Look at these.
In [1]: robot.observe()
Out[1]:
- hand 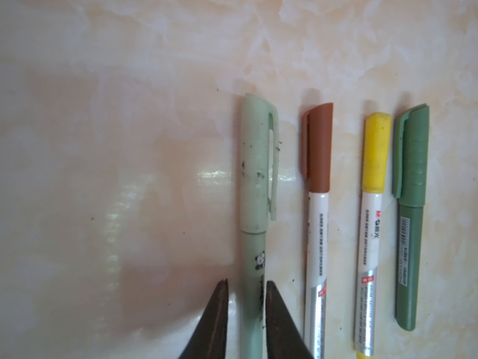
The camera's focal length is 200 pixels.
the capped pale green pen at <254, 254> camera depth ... 9.5cm
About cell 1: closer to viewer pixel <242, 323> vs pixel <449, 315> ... pixel <242, 323>
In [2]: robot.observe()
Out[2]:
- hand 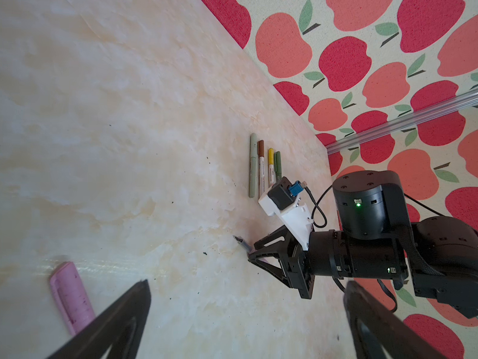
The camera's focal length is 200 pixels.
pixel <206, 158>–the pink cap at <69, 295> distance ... 21.8cm
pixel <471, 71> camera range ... 59.7cm
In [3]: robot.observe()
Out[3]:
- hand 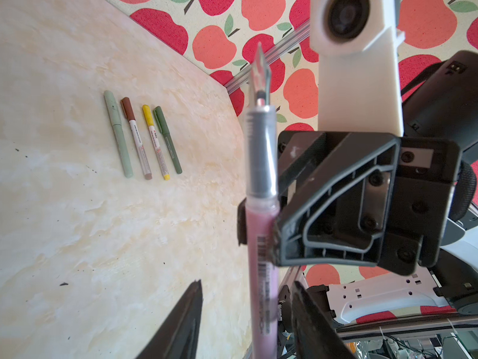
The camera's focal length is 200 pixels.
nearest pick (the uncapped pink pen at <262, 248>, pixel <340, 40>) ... the uncapped pink pen at <262, 248>
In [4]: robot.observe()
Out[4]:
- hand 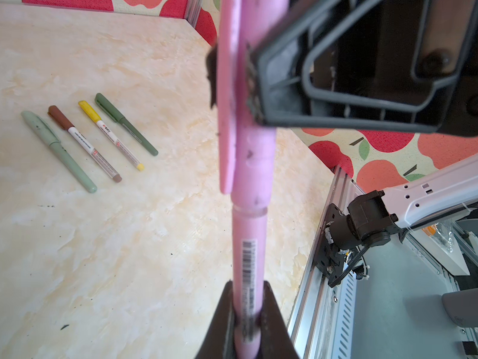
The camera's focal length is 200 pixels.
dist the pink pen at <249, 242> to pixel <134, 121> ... 38.1cm
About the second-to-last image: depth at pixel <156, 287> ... 28.4cm
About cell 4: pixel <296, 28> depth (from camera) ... 4.1cm
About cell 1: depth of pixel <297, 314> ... 11.5cm
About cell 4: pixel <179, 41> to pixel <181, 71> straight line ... 14.0cm
